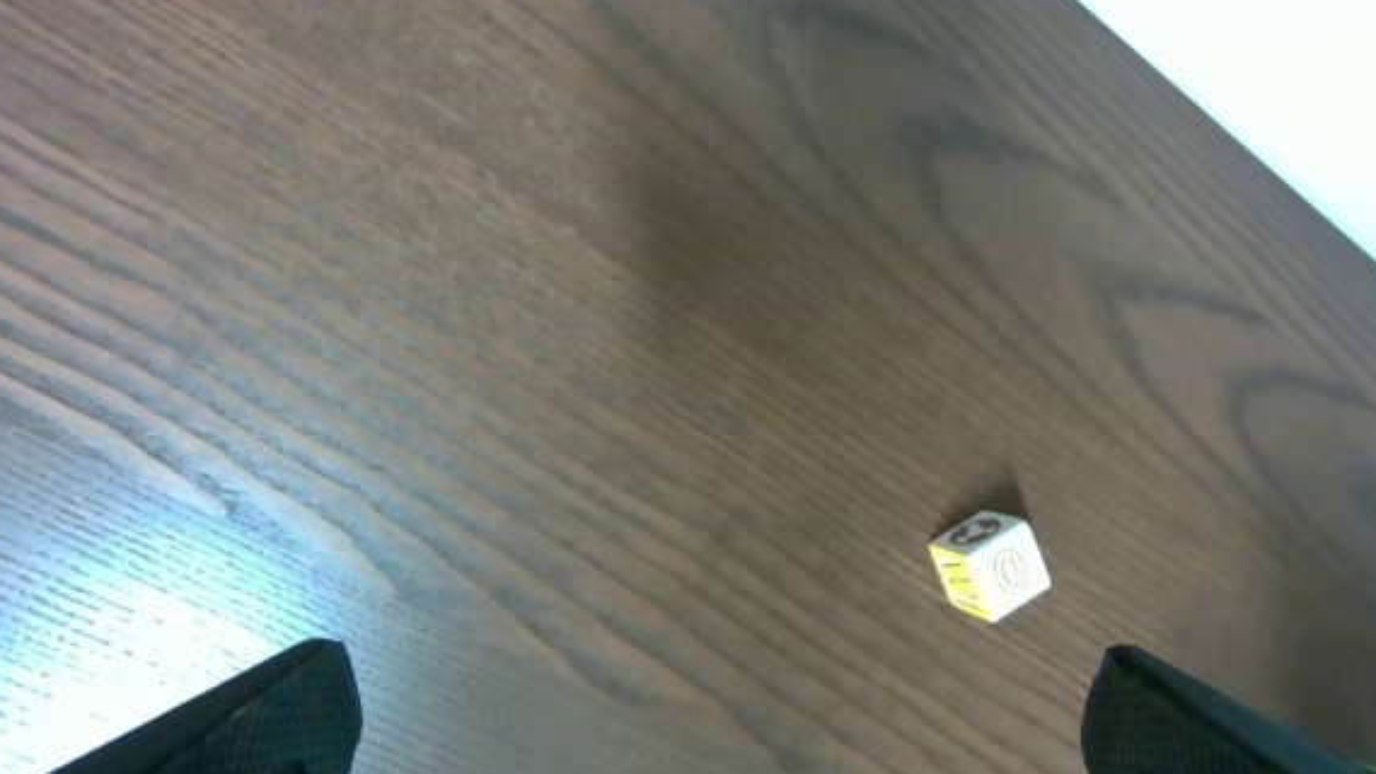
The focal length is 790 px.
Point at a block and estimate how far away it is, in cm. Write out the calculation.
Pixel: (985, 552)
Edges: (943, 589), (1036, 542)
Size in pixels = √((1036 − 943)² + (589 − 542)²) = 104 px
Real size ≈ 4.2 cm
Distance from the camera = focal length × real size / size in pixels = 790 × 4.2 / 104 = 31.9 cm
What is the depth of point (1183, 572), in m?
0.369
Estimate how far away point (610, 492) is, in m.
0.291
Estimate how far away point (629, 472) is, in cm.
29.3
